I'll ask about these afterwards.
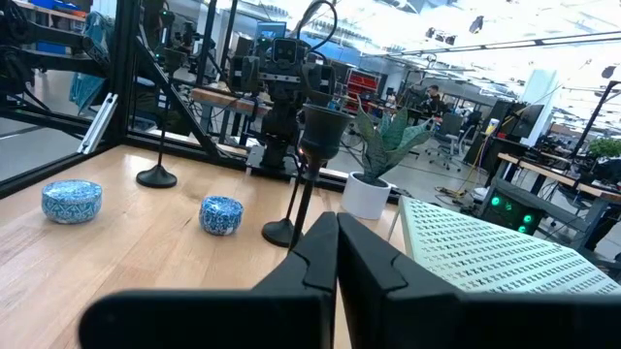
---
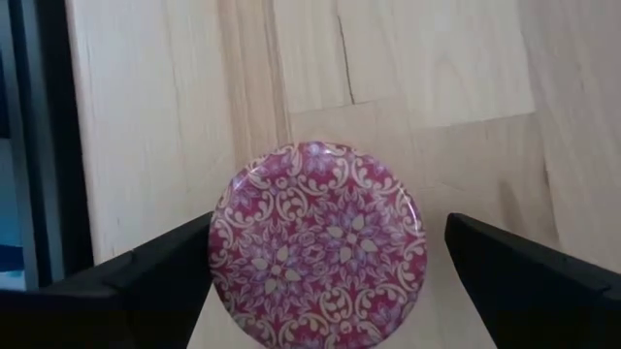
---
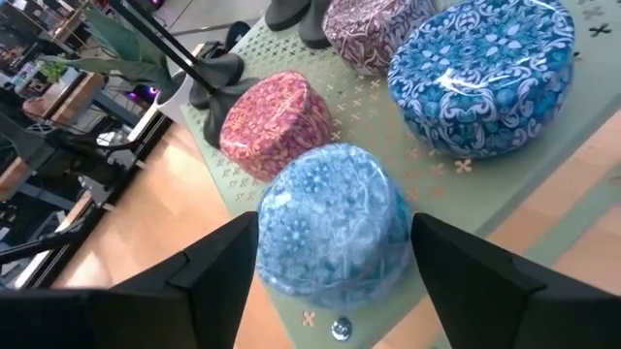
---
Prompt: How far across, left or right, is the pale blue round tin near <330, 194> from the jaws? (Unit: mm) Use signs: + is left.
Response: 3

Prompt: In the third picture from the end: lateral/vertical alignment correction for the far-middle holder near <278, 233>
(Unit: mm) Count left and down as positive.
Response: 59, 208

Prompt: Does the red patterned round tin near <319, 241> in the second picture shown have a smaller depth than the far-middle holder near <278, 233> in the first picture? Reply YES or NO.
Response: YES

